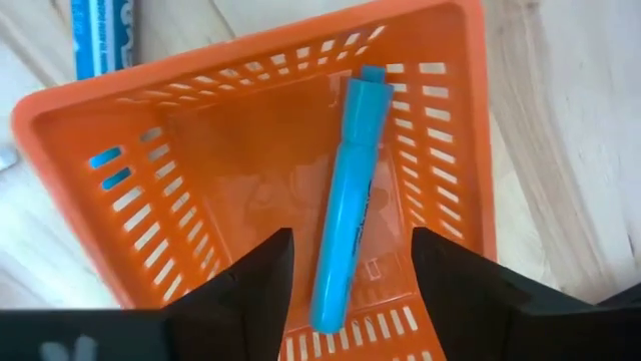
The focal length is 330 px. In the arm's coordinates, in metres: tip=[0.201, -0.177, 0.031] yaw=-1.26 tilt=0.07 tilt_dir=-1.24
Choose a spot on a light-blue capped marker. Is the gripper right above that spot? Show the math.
Light-blue capped marker: at (345, 201)
Where the gripper would land: (343, 208)
Gap right in the image ≈ 0.001 m
Gap up in the image ≈ 0.003 m
Image right, in the arm's axes = (cos(yaw), sin(yaw)) = (cos(-1.26), sin(-1.26)) = (0.306, -0.952)
Image up, in the arm's axes = (-sin(yaw), cos(yaw)) = (0.952, 0.306)
Move = gap right × image right + gap up × image up = 0.001 × (0.306, -0.952) + 0.003 × (0.952, 0.306) = (0.003, 0.000) m
Target = tip + move = (0.201, -0.177) + (0.003, 0.000) = (0.204, -0.177) m
Distance to move = √(0.003² + 0.000²) = 0.003 m
Lined up (within 0.02 m)? 0.003 < 0.02, so yes
